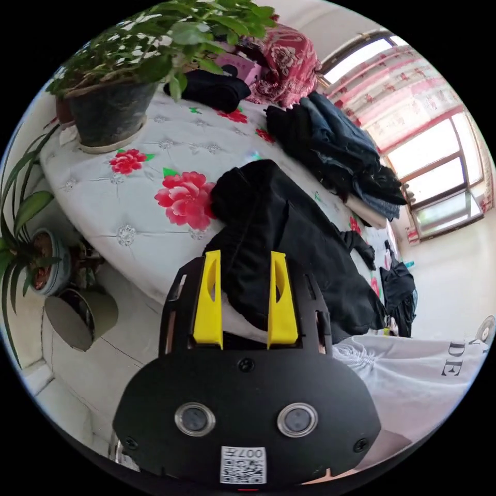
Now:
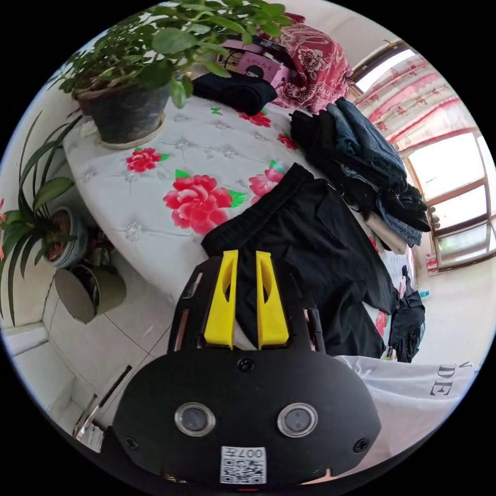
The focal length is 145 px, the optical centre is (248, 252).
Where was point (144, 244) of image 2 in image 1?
[141, 246]
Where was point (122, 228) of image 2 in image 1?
[113, 233]
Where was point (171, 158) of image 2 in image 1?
[156, 157]
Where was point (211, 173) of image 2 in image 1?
[199, 169]
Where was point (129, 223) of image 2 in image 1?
[121, 227]
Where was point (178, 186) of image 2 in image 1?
[168, 184]
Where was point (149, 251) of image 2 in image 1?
[147, 253]
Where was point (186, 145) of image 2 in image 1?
[170, 144]
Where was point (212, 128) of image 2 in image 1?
[193, 126]
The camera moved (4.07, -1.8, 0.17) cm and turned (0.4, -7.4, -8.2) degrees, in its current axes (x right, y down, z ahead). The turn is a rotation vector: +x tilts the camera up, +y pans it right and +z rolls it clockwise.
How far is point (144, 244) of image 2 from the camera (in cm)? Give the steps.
In image 1: (141, 246)
Lens distortion: too large to triangulate
Depth by eye ≈ 23.3 cm
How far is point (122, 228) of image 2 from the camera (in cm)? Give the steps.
In image 1: (113, 233)
Lens distortion: too large to triangulate
Depth by eye ≈ 21.8 cm
